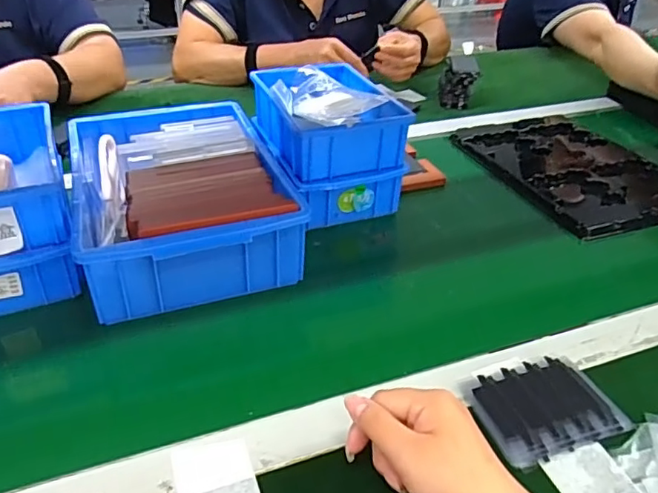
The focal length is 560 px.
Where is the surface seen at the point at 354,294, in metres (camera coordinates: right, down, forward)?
(0.029, 0.055, 0.646)

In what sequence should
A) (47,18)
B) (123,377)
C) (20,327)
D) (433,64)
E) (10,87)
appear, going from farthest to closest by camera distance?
(433,64) → (47,18) → (10,87) → (123,377) → (20,327)

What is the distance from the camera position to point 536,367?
0.457 m

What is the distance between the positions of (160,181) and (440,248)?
1.072ft

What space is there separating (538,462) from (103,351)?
0.408 metres

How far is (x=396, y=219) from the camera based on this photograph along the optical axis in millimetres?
658

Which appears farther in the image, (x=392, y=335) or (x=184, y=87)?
(x=184, y=87)

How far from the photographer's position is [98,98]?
0.895 m

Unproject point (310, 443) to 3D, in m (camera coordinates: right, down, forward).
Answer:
(-0.013, 0.139, 0.399)

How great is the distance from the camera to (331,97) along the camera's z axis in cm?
66.2

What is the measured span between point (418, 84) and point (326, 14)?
0.254 m

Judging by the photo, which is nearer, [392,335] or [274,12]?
[392,335]

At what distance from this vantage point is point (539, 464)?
1.292 ft

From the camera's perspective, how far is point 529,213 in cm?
66.3

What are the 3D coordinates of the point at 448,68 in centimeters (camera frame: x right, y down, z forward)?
(20.0, -29.9, 93.4)

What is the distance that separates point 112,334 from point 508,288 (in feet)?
1.470

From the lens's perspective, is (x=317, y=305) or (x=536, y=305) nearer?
(x=317, y=305)

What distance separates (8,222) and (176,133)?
235 mm

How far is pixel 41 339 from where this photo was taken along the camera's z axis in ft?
1.721

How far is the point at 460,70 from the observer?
0.916 meters

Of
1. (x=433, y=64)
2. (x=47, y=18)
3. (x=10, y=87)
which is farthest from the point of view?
(x=433, y=64)

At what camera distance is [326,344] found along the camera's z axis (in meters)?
0.625

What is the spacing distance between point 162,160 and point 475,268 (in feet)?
1.247
